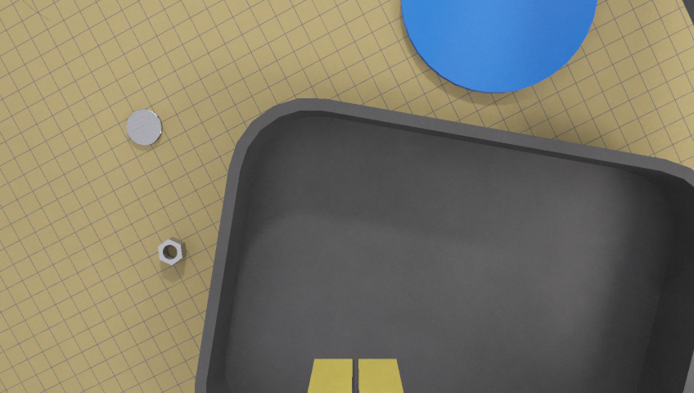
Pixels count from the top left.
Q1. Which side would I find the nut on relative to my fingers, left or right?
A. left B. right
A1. A.

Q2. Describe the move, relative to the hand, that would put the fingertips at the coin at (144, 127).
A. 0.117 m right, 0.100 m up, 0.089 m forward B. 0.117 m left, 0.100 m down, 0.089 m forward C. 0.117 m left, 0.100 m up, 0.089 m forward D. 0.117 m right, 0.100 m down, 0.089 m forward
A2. C.

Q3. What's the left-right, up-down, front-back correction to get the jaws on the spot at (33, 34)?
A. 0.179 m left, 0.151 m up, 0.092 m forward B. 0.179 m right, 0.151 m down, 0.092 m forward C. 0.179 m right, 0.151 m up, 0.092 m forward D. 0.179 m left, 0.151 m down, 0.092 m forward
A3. A.

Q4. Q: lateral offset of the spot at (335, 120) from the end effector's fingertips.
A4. 0.011 m left

